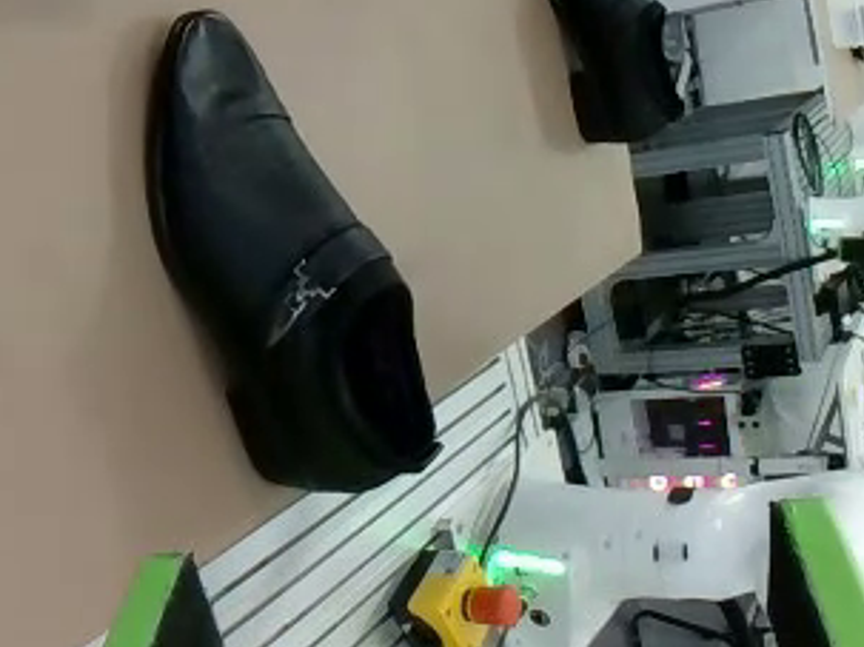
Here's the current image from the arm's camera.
Input: is the shoe at (303, 300) thinner than 210 mm across
Yes or no?
Output: Yes.
Input: Need the shoe at (303, 300)'s length. Tell me briefly.
Output: About 270 mm, I think.
Input: How far does the camera sit from the shoe at (303, 300)? Tell me briefly.
Output: Roughly 516 mm from the viewpoint.
